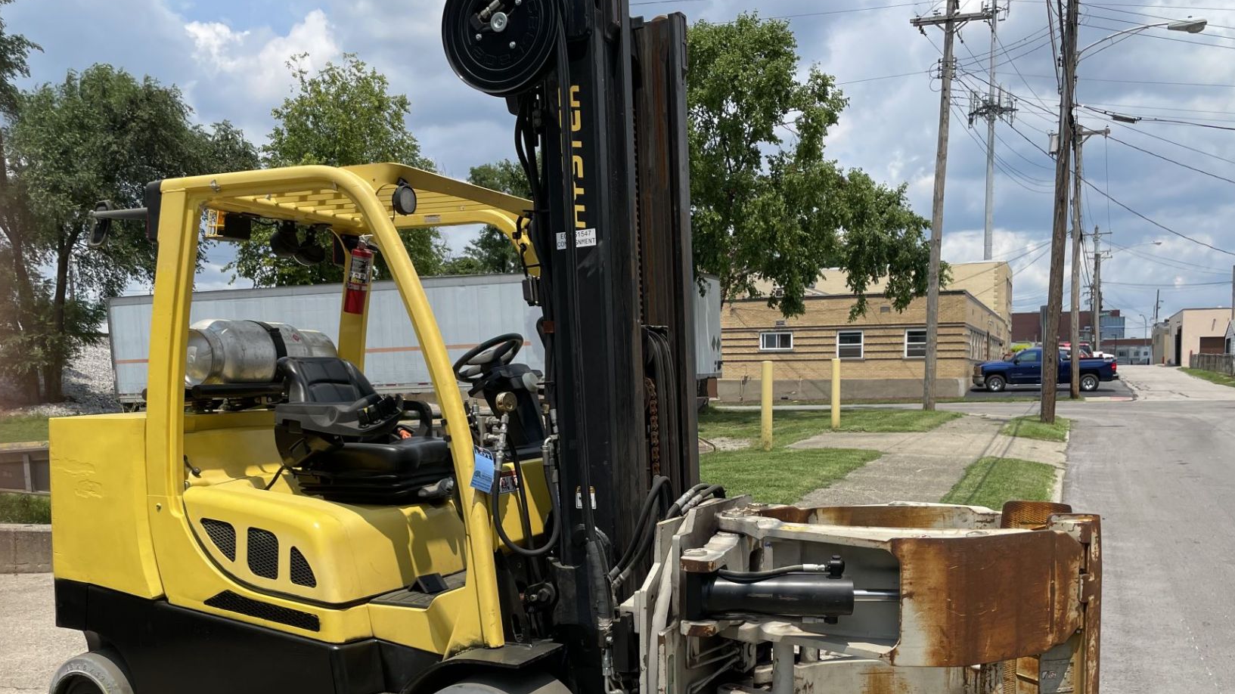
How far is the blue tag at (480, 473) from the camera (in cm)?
403.1
